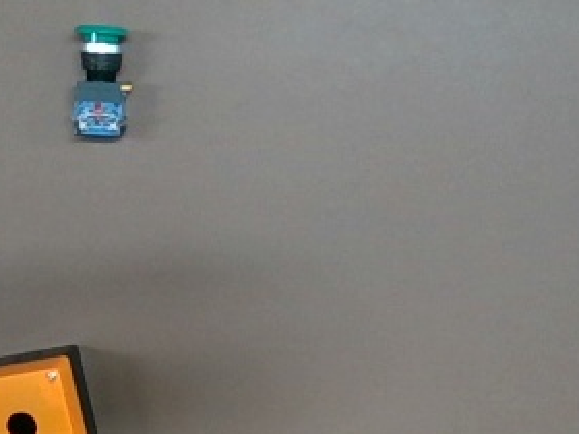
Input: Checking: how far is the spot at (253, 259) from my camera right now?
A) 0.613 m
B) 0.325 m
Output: A) 0.613 m
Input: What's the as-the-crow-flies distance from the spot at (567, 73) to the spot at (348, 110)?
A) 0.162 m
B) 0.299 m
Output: A) 0.162 m
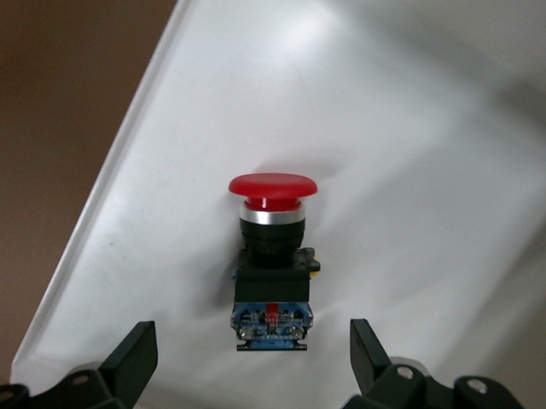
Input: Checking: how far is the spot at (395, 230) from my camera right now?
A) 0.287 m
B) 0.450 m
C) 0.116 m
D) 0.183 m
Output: D) 0.183 m
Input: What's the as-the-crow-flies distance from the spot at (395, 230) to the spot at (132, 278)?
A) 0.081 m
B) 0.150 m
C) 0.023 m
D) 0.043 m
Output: B) 0.150 m
